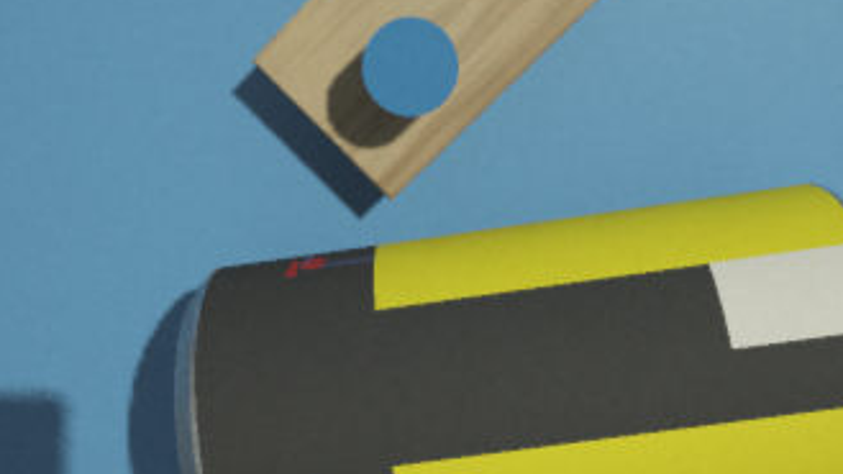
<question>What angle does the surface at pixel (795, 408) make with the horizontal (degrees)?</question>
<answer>11</answer>
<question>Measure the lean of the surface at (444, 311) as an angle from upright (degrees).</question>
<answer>38</answer>
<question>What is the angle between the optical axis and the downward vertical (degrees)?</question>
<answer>13</answer>
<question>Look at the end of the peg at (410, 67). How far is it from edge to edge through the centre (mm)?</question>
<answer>17</answer>
